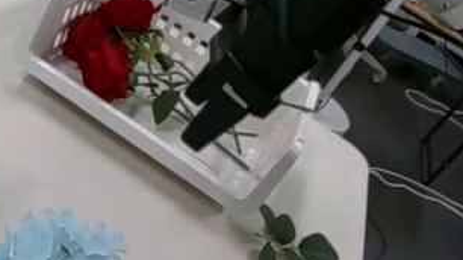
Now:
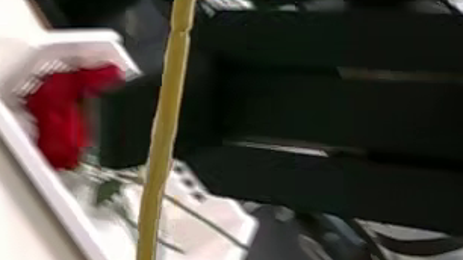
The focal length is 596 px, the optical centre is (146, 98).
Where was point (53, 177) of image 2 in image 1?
[110, 107]
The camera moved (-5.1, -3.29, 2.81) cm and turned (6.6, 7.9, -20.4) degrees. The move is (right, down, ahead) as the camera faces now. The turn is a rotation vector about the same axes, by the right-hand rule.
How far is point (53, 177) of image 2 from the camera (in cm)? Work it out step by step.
In image 1: (110, 107)
Lens distortion: small
With the camera's turn undone = (110, 107) rotated by (-6.6, -7.9, 20.4) degrees = (14, 147)
Shift in x = 14 − 53 = -39 px
Pixels from centre = 14 − 146 = -132 px
Depth = (focal length × move right − pixels from centre × move ahead) / shift = (596 × (-5.1) − (-132) × 2.81) / (-39) = (-3039.6 − (-370.92)) / (-39) = -2668.68 / (-39) = 68.4 cm
